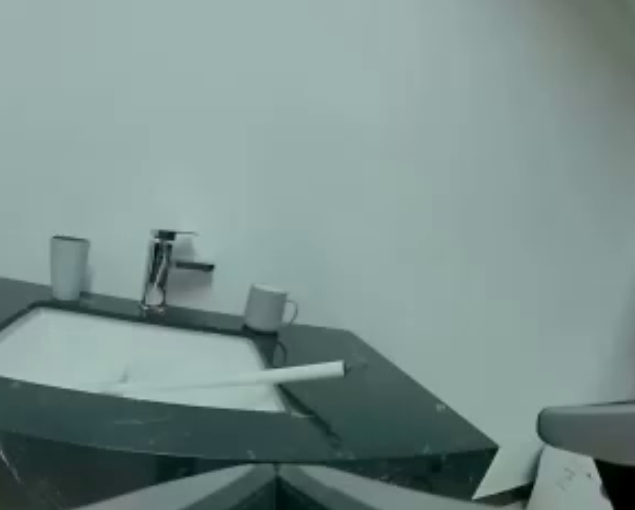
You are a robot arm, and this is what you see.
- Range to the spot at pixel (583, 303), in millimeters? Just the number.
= 1360
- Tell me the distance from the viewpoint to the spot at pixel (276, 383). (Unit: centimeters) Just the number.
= 48.4
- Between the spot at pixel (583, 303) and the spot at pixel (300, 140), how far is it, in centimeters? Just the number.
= 146.9
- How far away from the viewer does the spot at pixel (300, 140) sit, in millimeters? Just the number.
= 826
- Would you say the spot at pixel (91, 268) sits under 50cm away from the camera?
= No
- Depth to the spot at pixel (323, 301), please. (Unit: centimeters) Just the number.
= 90.1
